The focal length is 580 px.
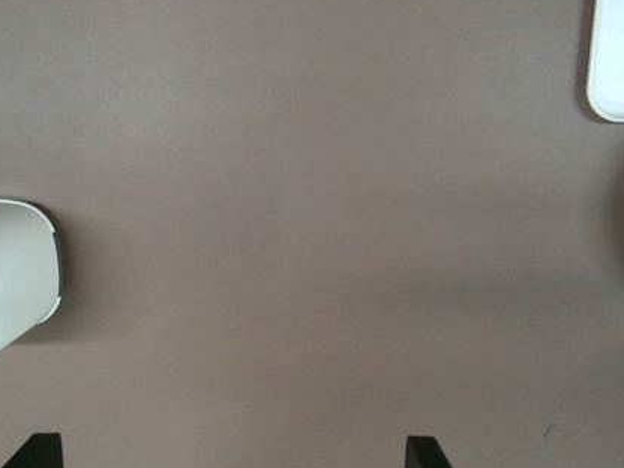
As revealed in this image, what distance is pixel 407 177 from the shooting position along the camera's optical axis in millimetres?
607

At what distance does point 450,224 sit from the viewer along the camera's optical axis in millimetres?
617

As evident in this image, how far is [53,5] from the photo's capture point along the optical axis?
56.4 centimetres

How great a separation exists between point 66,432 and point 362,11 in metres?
0.559

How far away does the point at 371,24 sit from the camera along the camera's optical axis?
0.580 m

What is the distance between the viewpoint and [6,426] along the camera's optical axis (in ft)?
2.097

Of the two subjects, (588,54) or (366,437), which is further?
(366,437)

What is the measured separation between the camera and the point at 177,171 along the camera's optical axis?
1.958 ft

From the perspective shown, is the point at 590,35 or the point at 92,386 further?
the point at 92,386

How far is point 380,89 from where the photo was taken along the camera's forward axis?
1.940ft

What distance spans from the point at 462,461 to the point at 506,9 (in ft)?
1.586

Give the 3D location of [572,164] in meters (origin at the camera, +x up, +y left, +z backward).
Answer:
(0.071, -0.263, -0.611)

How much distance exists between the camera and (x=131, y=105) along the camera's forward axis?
0.584m

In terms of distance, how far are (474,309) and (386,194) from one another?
0.158m

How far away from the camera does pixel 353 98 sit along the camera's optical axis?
1.941ft

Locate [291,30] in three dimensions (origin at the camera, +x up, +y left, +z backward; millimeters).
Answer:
(200, 21, -578)

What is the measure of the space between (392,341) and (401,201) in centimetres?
15.2

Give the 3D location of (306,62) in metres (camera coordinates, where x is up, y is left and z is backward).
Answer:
(0.171, 0.006, -0.584)

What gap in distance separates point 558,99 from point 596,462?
406 millimetres

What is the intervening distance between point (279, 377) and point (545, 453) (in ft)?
1.029

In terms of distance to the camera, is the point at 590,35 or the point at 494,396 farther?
the point at 494,396
